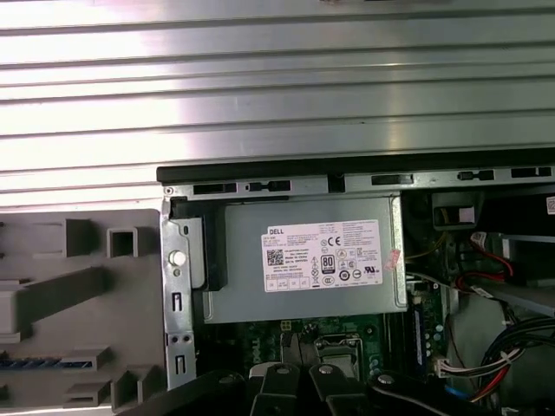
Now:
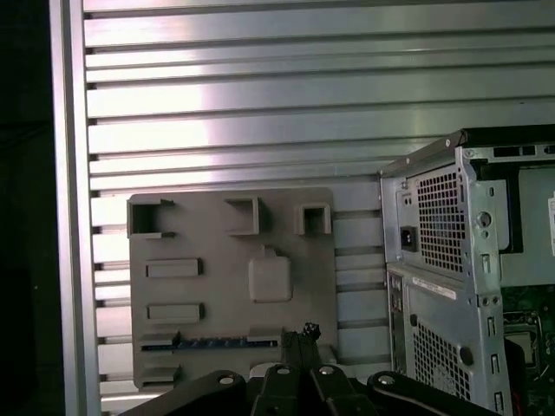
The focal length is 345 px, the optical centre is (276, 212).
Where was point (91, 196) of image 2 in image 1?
out of view
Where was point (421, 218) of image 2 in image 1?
hidden
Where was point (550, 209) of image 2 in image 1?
[263, 245]
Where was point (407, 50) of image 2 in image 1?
[241, 71]
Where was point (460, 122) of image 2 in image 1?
[294, 143]
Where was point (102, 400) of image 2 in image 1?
out of view
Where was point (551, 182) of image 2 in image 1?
[263, 218]
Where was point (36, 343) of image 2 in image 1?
out of view
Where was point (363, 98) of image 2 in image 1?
[195, 119]
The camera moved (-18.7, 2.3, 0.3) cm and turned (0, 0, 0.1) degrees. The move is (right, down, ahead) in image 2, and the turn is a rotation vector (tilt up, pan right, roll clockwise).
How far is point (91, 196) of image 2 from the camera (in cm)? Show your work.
In image 1: out of view, so can't triangulate
Depth ~ 37.3 cm
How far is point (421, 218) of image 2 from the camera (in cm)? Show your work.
In image 1: hidden, so can't triangulate
Depth ~ 30.5 cm
